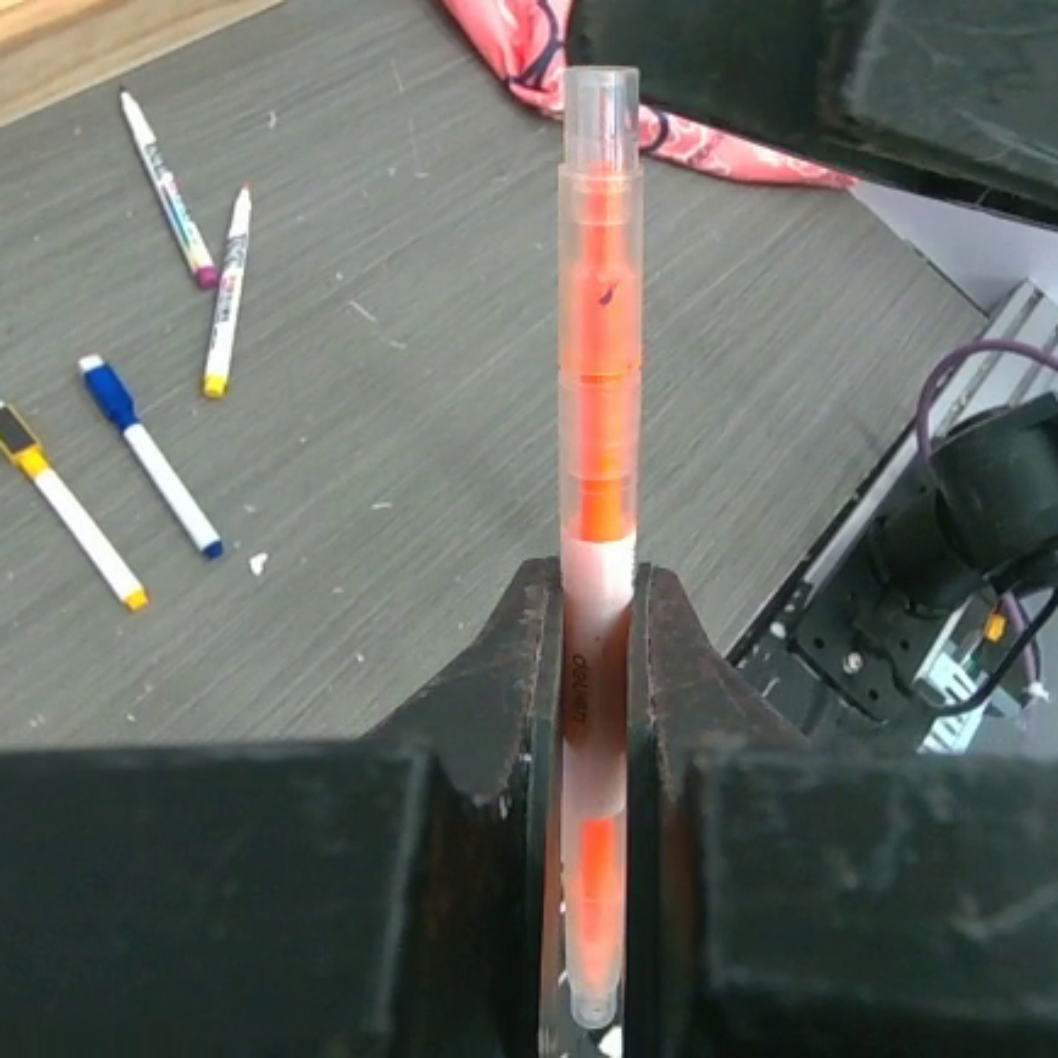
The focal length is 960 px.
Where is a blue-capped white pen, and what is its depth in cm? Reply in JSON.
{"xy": [110, 398], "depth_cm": 42.7}
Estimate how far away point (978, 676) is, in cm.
55.3
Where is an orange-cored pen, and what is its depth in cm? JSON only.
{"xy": [598, 174], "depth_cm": 10.1}
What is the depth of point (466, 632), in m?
0.452
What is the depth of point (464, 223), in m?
0.565
